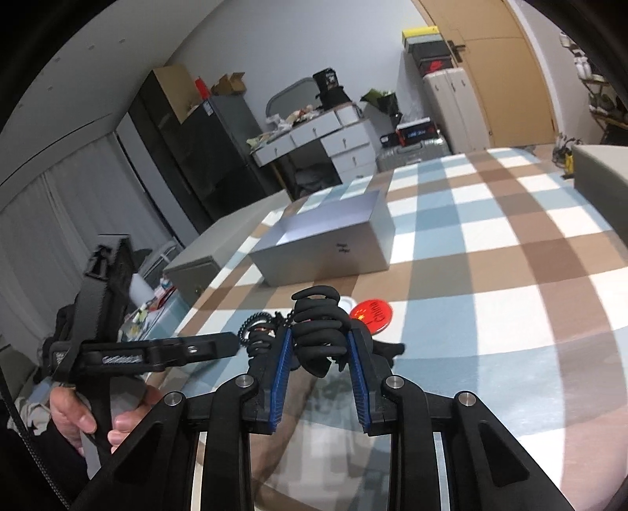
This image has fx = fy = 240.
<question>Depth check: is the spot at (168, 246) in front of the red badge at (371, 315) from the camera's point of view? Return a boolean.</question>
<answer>False</answer>
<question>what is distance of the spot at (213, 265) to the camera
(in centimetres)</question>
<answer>54.9</answer>
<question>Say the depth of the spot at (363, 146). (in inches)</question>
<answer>60.8</answer>
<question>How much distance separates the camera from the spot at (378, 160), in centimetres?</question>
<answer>137.8</answer>
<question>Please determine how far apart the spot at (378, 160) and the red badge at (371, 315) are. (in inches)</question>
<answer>55.8</answer>
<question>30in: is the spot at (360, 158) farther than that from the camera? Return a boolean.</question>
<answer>True</answer>
